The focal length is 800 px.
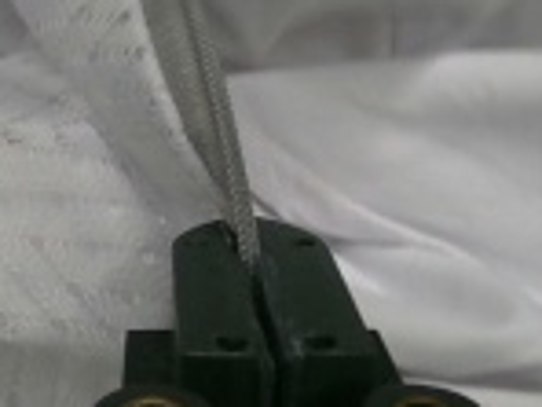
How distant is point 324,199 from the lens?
14.8 cm

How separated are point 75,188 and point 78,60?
0.074 feet

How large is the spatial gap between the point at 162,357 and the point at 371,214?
0.07 meters

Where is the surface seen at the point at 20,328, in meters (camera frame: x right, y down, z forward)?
(-0.037, 0.018, 0.112)

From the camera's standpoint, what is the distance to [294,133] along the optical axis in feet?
0.48

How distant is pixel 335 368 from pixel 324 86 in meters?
0.08

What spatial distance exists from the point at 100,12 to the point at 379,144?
5.6 cm

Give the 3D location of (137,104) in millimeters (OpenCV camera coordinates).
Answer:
(-21, -15, 124)

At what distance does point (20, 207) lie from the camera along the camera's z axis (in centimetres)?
12.5

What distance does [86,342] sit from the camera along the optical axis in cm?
11.2

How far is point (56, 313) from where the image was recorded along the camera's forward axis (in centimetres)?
11.4

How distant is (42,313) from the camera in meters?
0.11

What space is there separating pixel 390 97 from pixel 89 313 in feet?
0.24

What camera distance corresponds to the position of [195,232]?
0.346ft

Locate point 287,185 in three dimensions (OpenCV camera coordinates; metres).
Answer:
(0.002, -0.003, 0.145)

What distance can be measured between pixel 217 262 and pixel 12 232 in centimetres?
4.4

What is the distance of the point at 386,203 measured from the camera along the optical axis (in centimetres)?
14.9

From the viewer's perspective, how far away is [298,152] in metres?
0.15
